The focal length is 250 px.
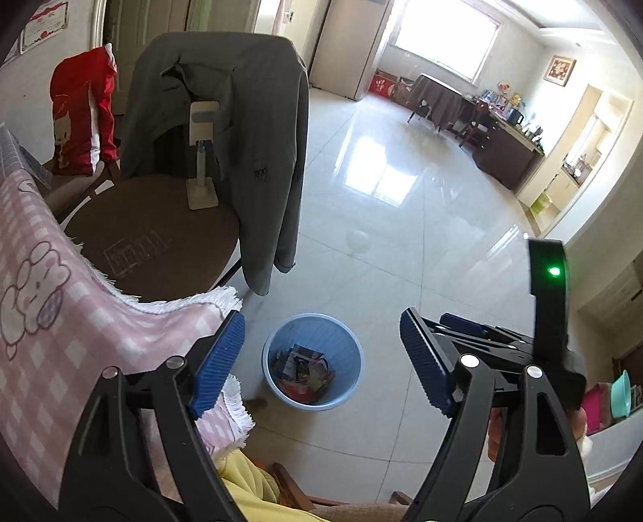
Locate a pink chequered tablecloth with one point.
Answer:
[60,281]

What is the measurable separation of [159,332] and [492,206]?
2579 millimetres

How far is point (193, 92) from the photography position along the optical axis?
405mm

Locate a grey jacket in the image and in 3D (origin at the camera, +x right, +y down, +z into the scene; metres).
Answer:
[257,133], at (-0.113, -0.198, 0.388)

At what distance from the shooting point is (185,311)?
0.133 meters

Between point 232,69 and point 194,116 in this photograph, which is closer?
point 232,69

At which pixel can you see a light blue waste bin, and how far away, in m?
(318, 333), 0.652 m

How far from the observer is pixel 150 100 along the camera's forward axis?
1.329ft

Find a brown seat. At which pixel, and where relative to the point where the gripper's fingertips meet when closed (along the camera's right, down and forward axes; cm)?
(161, 241), offset (-33.2, -4.7, 30.2)

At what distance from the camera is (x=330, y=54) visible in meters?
2.349

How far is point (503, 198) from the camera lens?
2.257 m

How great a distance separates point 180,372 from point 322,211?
120.0 cm

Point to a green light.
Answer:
(551, 271)

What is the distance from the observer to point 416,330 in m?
0.095

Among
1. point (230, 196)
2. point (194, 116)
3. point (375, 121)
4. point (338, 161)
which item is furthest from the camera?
point (375, 121)

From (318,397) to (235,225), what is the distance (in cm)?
53.6

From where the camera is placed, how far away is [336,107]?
7.804 feet

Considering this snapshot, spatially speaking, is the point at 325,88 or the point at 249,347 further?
the point at 325,88

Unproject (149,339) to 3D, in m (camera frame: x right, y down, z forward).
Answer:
(-0.083, 0.044, 0.091)

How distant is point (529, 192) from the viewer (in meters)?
2.371

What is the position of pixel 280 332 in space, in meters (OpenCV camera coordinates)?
(-0.104, 0.206, 0.574)

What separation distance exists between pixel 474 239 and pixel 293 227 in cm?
144.9
